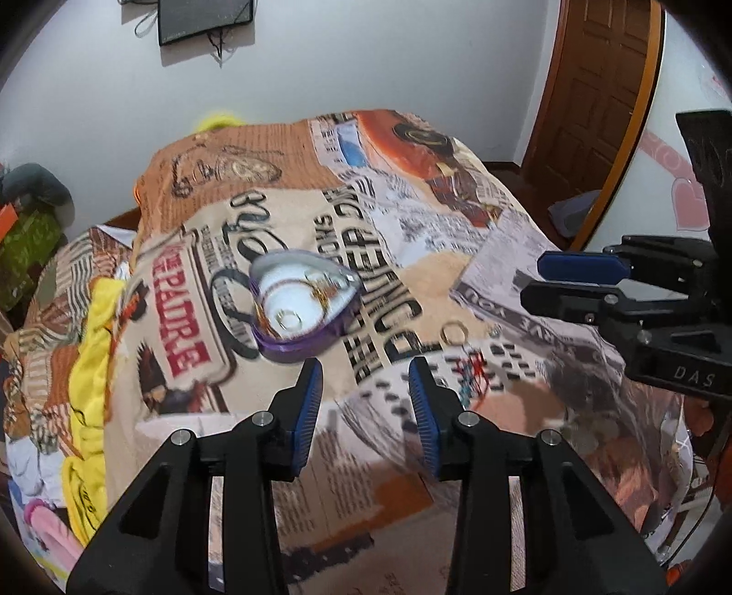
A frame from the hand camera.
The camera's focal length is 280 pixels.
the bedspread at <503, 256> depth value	34 cm
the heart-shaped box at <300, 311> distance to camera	23 cm
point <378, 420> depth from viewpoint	16 cm
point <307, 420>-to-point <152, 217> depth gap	28 cm
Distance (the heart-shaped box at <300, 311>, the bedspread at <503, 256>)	27 cm
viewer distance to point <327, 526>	12 cm
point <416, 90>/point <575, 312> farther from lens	Point <416, 90>
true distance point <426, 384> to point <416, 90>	164 cm
